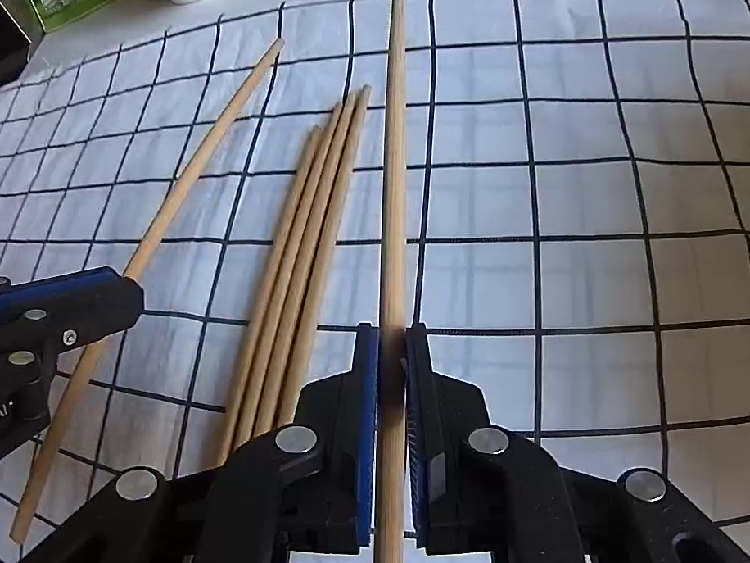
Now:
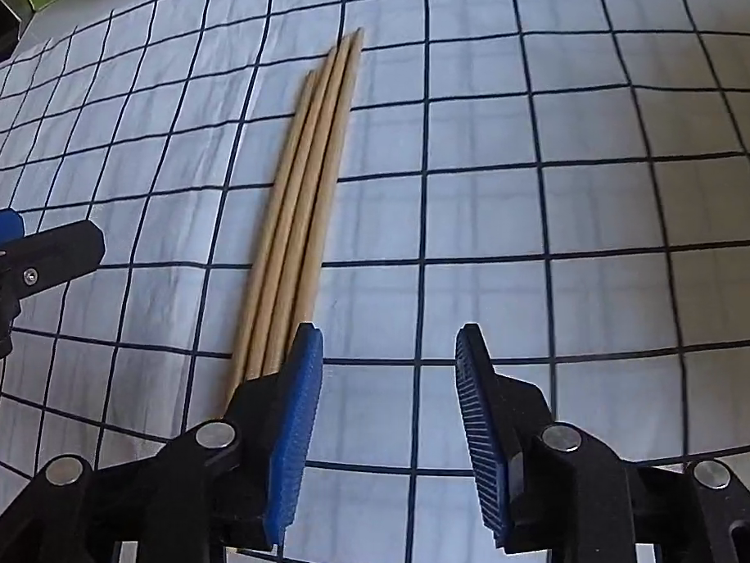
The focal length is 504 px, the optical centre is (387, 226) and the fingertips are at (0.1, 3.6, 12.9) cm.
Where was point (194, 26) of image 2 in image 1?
[201, 69]
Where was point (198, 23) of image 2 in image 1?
[206, 66]
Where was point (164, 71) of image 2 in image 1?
[169, 113]
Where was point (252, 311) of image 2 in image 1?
[247, 367]
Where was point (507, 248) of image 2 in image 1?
[500, 322]
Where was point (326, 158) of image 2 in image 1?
[326, 218]
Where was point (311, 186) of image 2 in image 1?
[311, 245]
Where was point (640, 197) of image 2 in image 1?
[635, 275]
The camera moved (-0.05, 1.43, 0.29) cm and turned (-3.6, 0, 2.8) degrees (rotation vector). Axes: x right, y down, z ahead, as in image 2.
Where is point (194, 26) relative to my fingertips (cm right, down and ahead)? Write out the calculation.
Match in image 1: (201, 69)
Lens distortion: too large to triangulate
Depth by eye ≈ 28.9 cm
Right of the camera ≈ -12.4 cm
Down from the camera ≈ -12.8 cm
Offset = (right, down, depth) - fingertips = (-12.4, -12.8, 28.9) - (0.1, 3.6, 12.9) = (-12.5, -16.4, 16.0) cm
Would closing now pinch that exact spot? no
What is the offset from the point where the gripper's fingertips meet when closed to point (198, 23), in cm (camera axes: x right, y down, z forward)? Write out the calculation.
Match in image 1: (206, 66)
Lens distortion: too large to triangulate
Depth by eye ≈ 28.8 cm
Right of the camera ≈ -12.1 cm
Down from the camera ≈ -13.0 cm
Offset = (right, down, depth) - fingertips = (-12.1, -13.0, 28.8) - (0.1, 3.6, 12.9) = (-12.2, -16.6, 15.9) cm
Would closing now pinch that exact spot? no
